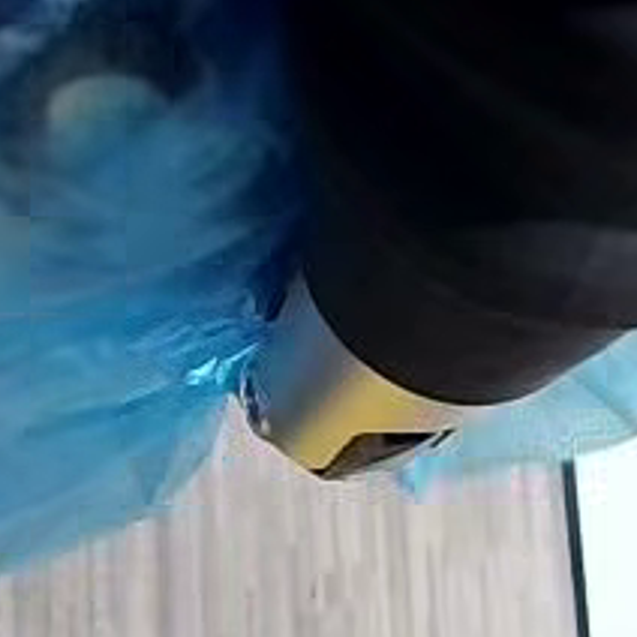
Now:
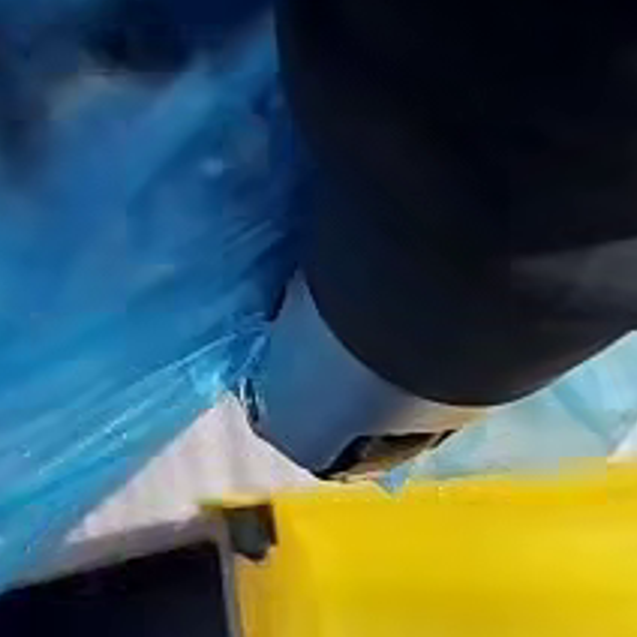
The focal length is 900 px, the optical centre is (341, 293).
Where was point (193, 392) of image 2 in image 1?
moved
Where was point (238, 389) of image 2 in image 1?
on the gripper
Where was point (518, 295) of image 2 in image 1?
on the gripper
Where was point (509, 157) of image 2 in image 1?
on the gripper
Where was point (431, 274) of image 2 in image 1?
on the gripper
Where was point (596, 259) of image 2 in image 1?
on the gripper
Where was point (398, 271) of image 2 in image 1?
on the gripper
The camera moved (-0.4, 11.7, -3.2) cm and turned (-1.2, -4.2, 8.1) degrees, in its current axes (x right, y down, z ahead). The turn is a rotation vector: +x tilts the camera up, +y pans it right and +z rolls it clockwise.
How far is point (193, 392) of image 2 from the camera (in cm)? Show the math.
In image 1: it moved, so can't triangulate
Depth by eye ≈ 11.7 cm
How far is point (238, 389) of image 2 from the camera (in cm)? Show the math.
In image 1: it moves with the camera, so can't triangulate
Depth by eye ≈ 12.0 cm
